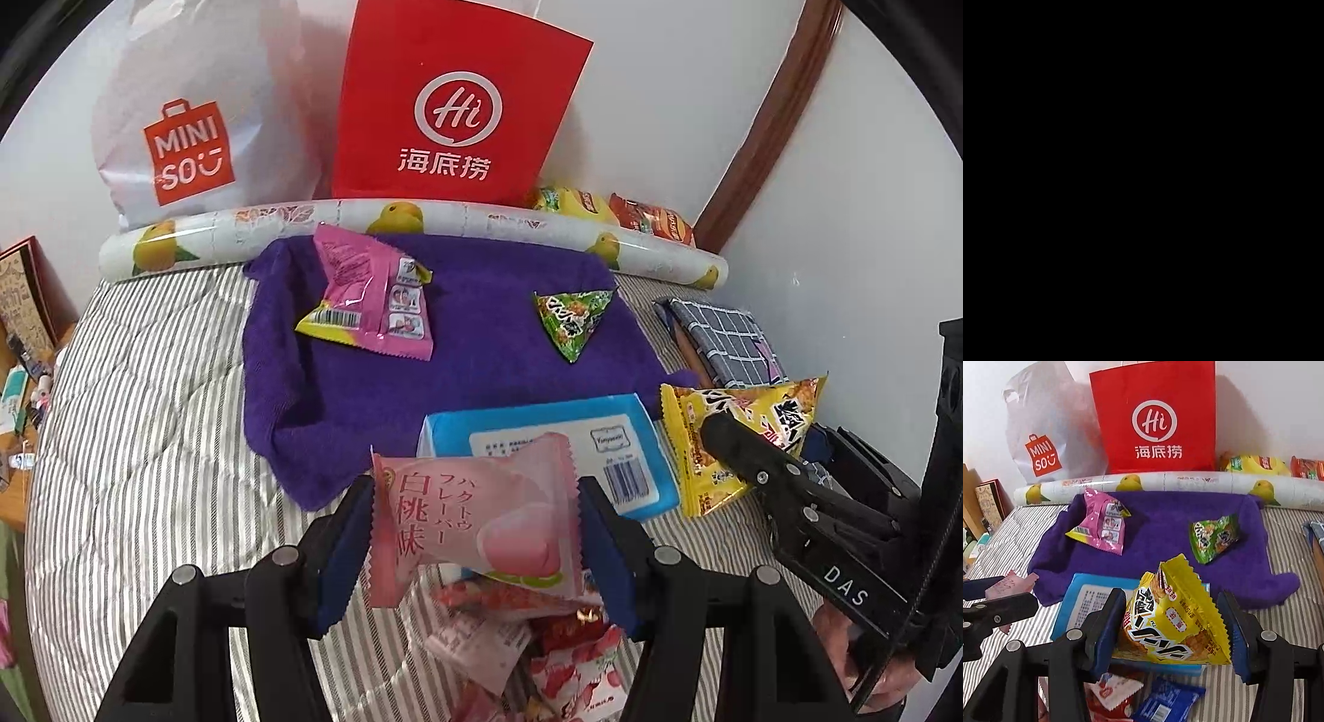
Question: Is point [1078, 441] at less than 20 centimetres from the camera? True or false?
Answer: False.

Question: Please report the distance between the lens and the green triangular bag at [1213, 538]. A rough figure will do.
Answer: ~28 centimetres.

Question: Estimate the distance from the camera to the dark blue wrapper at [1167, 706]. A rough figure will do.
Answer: ~16 centimetres.

